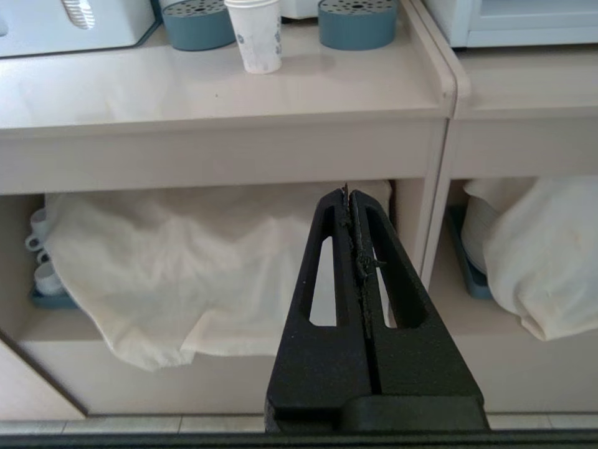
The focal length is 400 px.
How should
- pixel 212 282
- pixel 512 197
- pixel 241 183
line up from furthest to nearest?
pixel 212 282
pixel 512 197
pixel 241 183

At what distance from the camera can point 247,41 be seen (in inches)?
20.80

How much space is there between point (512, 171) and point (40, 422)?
1.307 metres

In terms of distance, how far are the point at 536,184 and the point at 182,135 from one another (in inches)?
21.87

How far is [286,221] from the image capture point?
0.745 m

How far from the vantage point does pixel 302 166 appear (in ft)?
1.709

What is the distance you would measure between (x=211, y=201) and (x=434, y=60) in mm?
491

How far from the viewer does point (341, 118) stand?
0.468 meters

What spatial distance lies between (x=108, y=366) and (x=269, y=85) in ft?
2.441

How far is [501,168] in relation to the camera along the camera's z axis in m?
0.508

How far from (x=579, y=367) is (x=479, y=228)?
389 mm

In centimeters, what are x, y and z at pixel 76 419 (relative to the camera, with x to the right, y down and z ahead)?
(-59.7, 52.3, 110.2)

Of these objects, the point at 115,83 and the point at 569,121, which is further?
the point at 115,83

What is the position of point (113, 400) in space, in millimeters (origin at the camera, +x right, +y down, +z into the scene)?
(-470, 444, 1038)

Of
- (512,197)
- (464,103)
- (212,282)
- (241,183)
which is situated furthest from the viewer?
(212,282)

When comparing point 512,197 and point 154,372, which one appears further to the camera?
point 154,372

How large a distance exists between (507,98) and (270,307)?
54.3cm

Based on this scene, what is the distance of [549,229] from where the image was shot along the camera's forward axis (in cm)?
69.4

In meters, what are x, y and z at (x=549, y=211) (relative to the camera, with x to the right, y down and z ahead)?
(0.428, -0.023, 0.671)

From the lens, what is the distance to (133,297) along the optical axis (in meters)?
0.843

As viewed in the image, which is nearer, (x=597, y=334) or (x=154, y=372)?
(x=597, y=334)

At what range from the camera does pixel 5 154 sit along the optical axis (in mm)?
530

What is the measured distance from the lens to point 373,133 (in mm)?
481
